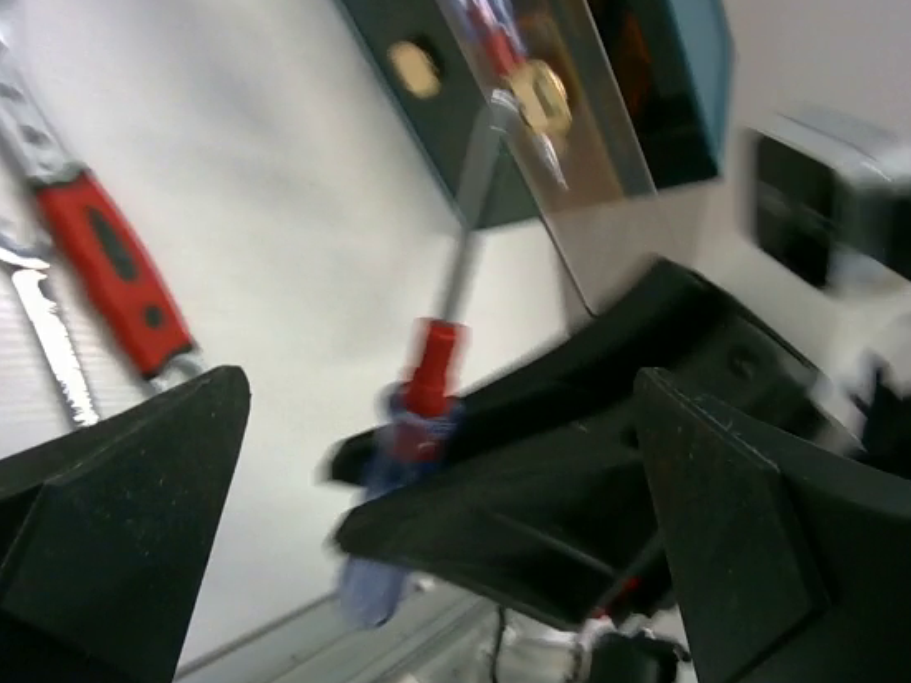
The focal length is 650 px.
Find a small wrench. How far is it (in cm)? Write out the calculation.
Pixel: (23, 260)
Edge pixels: (4, 220), (90, 392)
Span in the image = √((90 − 4)² + (392 − 220)²) = 192 px
Real span ≈ 8.5 cm
Distance = focal length × real span / span in the image = 650 × 8.5 / 192 = 28.8 cm
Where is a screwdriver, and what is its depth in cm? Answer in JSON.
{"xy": [424, 415], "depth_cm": 17.0}
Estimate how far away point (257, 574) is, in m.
0.36
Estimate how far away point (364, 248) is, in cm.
49.0
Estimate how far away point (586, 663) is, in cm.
49.3
